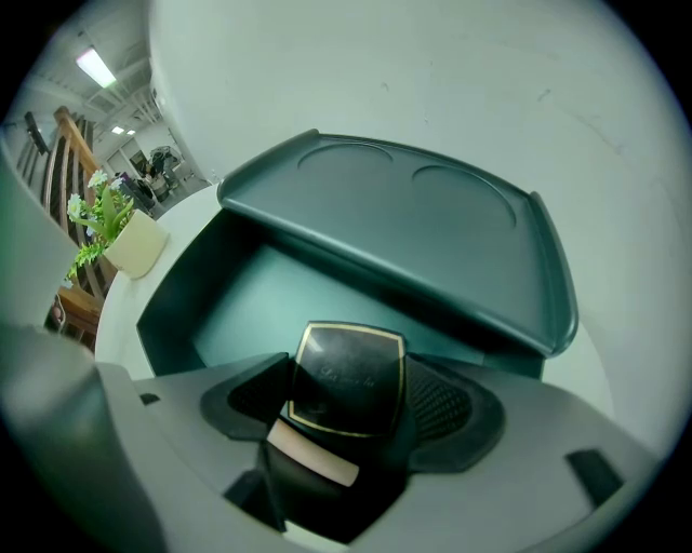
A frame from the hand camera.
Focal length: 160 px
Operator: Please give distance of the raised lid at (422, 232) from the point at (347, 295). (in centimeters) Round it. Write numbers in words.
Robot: Seven centimetres.
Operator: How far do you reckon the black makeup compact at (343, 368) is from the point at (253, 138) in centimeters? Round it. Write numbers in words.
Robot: Fifty-eight centimetres.
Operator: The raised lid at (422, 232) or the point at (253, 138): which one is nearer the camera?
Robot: The raised lid at (422, 232).
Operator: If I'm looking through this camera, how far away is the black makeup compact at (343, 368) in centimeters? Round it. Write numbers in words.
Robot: Ten centimetres.
